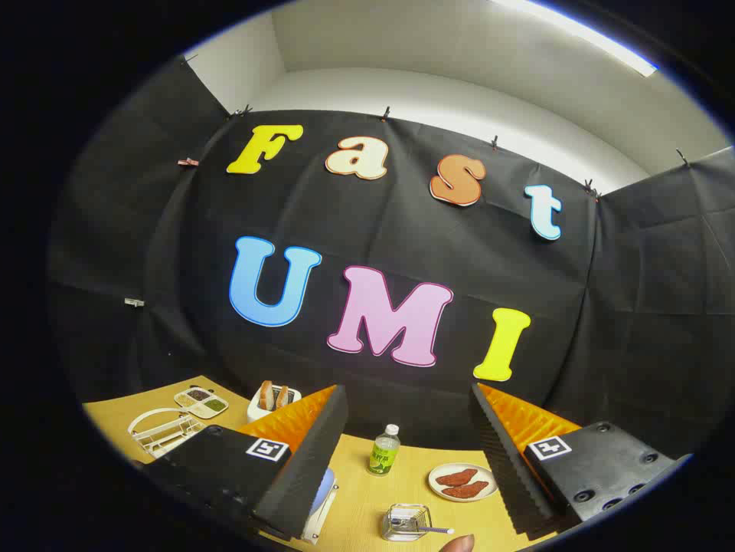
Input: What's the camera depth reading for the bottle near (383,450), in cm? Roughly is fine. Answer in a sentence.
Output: From the lens, the bottle near (383,450) is about 44 cm away.
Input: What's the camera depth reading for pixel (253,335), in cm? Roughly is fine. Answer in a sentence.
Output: From the lens, pixel (253,335) is about 79 cm away.
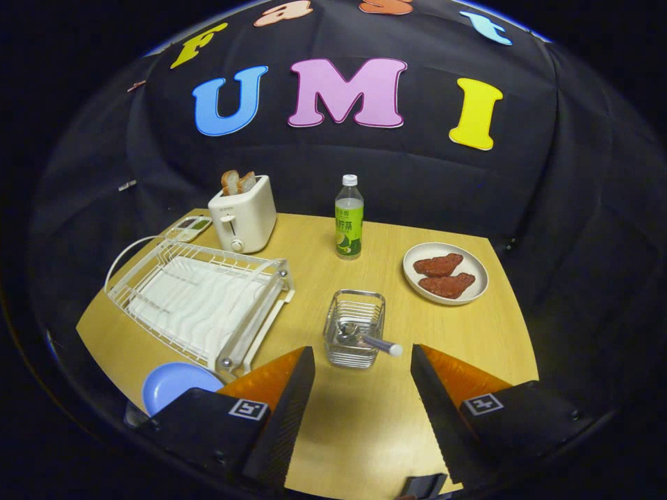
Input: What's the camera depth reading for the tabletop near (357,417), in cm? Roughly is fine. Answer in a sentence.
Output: From the lens, the tabletop near (357,417) is about 24 cm away.
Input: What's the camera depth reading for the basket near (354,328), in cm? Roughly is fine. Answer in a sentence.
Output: From the lens, the basket near (354,328) is about 35 cm away.
